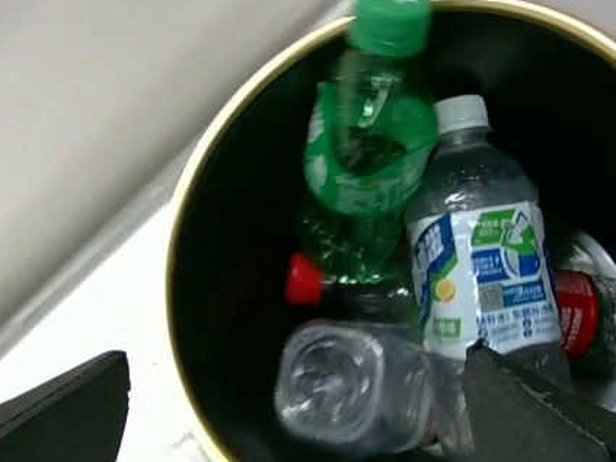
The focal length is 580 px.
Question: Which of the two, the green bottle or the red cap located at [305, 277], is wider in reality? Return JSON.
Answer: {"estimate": "green bottle"}

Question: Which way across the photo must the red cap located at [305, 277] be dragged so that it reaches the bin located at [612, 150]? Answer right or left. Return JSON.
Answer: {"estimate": "right"}

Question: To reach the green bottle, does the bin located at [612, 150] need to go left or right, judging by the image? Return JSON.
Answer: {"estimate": "left"}

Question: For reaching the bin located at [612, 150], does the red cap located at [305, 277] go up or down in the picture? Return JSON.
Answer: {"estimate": "up"}

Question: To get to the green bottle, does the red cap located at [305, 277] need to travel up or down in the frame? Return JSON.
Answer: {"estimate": "up"}

